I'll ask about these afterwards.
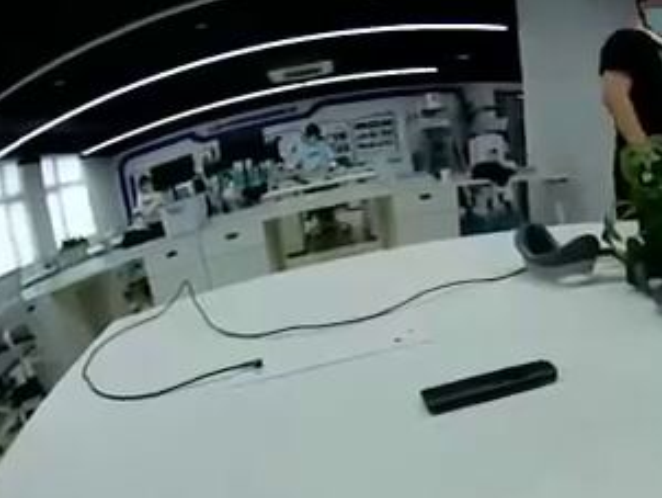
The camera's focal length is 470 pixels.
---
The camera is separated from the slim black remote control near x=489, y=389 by 1.4 ft.
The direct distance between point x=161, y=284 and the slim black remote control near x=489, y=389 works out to 8.4 ft.
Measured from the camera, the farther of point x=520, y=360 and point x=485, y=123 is point x=485, y=123.
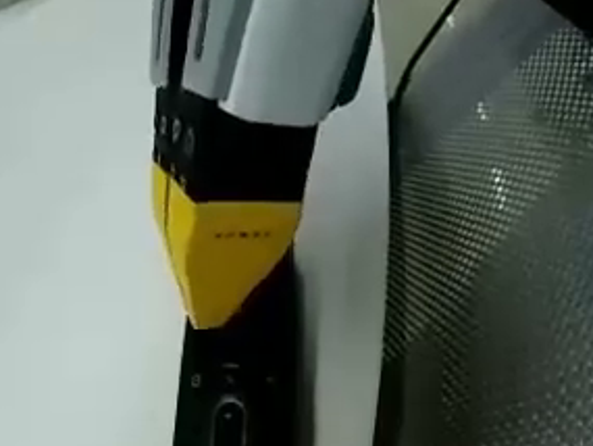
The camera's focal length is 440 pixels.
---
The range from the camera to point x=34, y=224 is 0.6 ft.
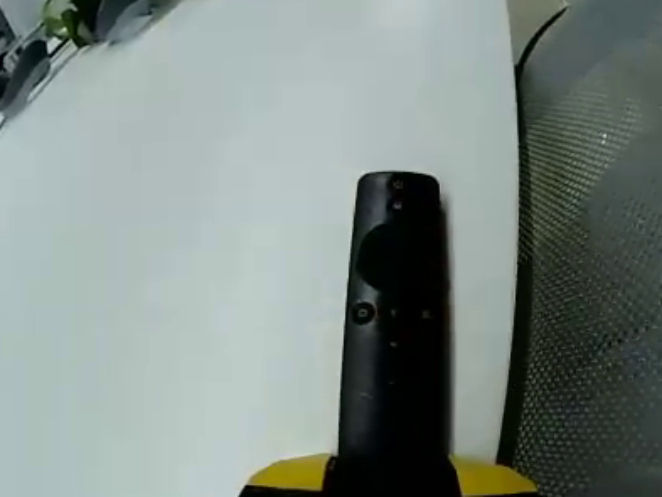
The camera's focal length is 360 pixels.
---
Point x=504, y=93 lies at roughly 0.6 ft from the camera.
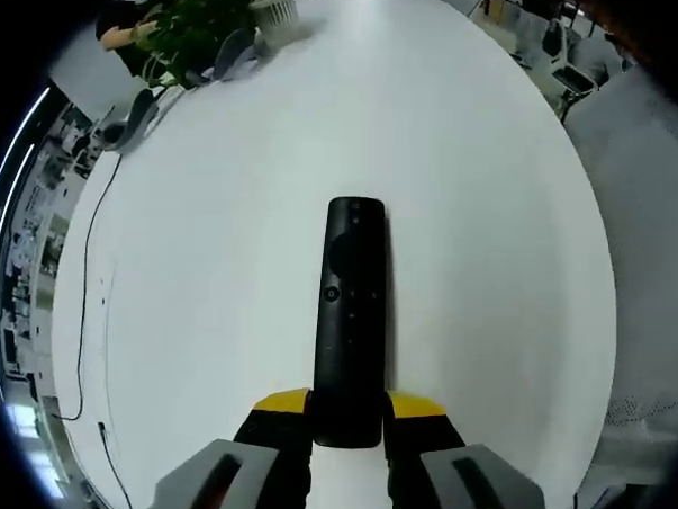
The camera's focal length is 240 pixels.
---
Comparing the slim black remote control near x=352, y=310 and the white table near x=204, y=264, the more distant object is the white table.
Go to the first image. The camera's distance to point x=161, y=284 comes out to 8.8 ft.
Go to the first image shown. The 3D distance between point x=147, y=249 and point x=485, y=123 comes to 10.4 ft.
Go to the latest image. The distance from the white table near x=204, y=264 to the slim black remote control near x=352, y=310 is 0.5 ft.
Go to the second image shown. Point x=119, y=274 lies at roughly 0.5 ft from the camera.
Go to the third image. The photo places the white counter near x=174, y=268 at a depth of 0.6 ft.
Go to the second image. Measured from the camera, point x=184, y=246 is 0.3 ft away.
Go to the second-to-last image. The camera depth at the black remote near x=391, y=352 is 0.4 ft.
